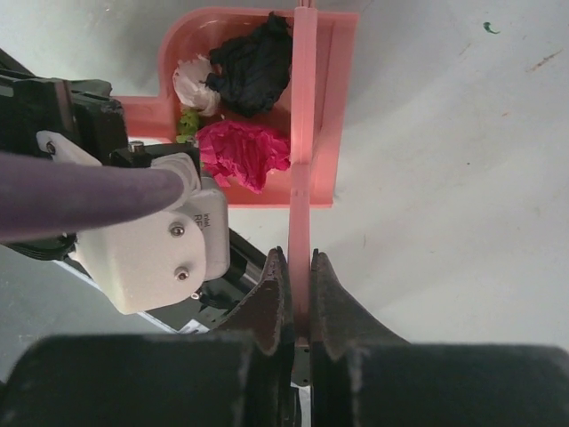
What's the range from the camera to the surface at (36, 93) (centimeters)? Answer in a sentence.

The surface at (36, 93) sits 14.6 centimeters from the camera.

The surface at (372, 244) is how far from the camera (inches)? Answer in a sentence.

From where the picture was taken, the surface at (372, 244) is about 13.6 inches away.

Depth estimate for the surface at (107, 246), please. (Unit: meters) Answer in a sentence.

Along the camera's viewing axis, the surface at (107, 246) is 0.133 meters out.

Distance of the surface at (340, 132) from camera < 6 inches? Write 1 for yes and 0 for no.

0

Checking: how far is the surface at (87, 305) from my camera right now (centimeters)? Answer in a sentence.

Along the camera's viewing axis, the surface at (87, 305) is 41.7 centimeters out.

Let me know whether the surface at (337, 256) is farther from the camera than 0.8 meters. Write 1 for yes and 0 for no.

0

